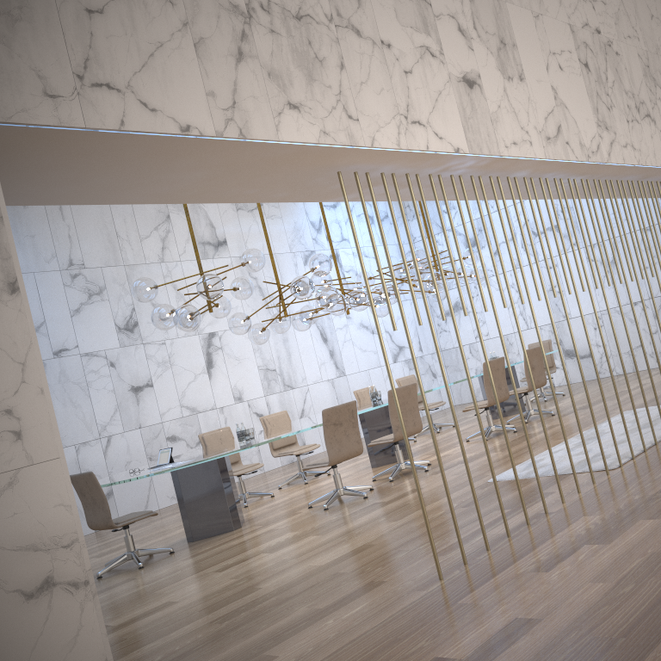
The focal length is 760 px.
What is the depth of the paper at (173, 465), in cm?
739.0
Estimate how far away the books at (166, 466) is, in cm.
745.4
